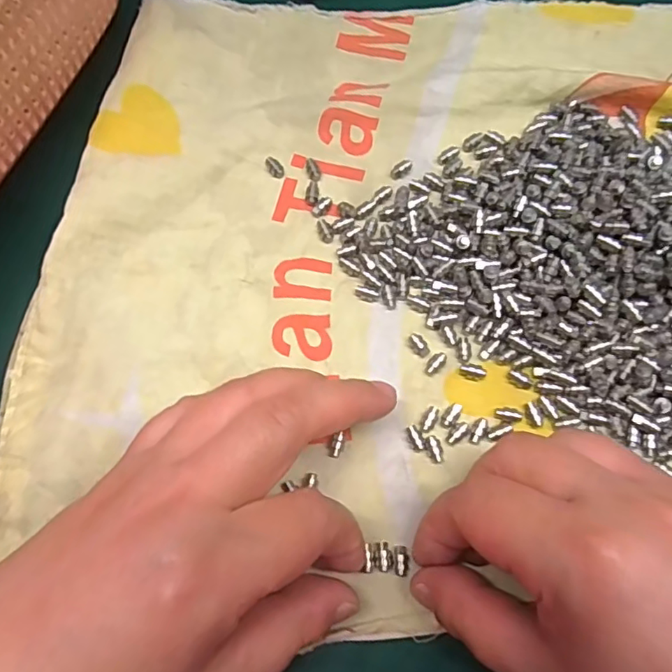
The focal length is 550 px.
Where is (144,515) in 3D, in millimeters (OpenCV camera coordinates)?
(-51, 48, 147)

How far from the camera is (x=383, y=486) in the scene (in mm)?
209

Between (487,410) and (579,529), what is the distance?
8.2 cm

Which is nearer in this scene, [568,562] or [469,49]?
[568,562]

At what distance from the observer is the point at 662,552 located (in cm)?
12.9

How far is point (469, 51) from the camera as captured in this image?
0.27 m

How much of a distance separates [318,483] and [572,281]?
4.98 inches

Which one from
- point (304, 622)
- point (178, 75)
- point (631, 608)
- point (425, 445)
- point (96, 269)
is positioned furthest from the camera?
point (178, 75)

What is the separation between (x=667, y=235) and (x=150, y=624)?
220 mm

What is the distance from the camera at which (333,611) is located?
0.18 metres

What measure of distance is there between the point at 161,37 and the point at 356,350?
0.615 ft

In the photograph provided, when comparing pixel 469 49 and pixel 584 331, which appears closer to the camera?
pixel 584 331

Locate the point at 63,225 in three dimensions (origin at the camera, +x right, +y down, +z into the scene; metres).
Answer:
(-0.113, -0.046, 0.229)

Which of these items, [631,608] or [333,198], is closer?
[631,608]

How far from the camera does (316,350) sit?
226mm

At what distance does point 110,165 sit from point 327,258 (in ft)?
0.34

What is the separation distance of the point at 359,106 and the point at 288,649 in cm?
22.3

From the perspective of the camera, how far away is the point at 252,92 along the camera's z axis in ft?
0.88

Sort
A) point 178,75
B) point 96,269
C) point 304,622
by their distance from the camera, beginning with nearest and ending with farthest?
point 304,622 < point 96,269 < point 178,75

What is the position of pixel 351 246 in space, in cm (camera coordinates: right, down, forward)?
(0.6, -3.9, 23.8)

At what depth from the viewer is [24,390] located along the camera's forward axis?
0.22 metres

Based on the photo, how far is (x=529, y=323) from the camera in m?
0.21

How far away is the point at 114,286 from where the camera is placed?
0.780ft
